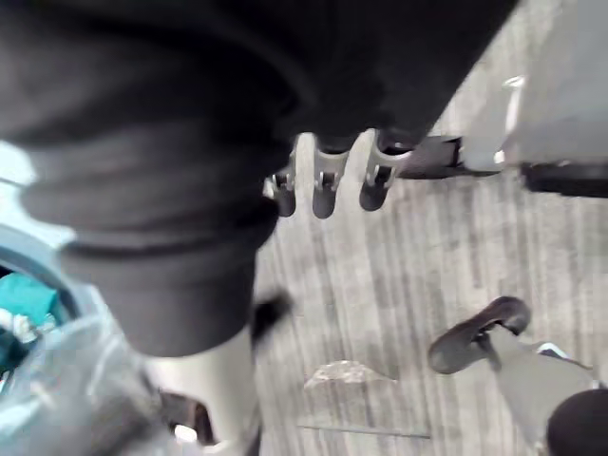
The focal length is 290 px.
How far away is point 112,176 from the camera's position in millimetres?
45

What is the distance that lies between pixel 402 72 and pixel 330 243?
509mm

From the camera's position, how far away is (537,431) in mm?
262

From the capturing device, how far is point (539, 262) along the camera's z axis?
474 mm

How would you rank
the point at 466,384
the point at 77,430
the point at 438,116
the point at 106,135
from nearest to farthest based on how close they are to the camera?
1. the point at 106,135
2. the point at 438,116
3. the point at 77,430
4. the point at 466,384

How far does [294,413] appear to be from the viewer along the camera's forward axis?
693mm

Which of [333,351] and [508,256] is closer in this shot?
[508,256]

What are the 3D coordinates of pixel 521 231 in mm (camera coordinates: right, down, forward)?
(372, -15, 473)

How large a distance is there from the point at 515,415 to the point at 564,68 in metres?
0.33

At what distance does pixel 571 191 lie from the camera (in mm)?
205

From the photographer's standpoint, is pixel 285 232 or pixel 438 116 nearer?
pixel 438 116

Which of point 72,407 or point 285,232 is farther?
point 285,232

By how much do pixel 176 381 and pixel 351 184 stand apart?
1.670 feet

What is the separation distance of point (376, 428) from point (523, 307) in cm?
39.1

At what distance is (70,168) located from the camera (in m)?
0.04

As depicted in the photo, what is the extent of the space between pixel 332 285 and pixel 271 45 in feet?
1.85

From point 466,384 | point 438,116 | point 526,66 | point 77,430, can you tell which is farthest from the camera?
point 466,384

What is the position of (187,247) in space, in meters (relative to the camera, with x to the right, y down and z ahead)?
(-0.020, 0.001, 0.053)

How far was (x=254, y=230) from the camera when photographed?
60 millimetres

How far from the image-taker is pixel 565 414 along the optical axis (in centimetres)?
24.4

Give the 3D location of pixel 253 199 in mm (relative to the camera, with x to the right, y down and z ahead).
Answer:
(-9, -8, 59)

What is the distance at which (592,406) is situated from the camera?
23.1cm

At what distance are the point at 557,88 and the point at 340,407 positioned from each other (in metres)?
0.67
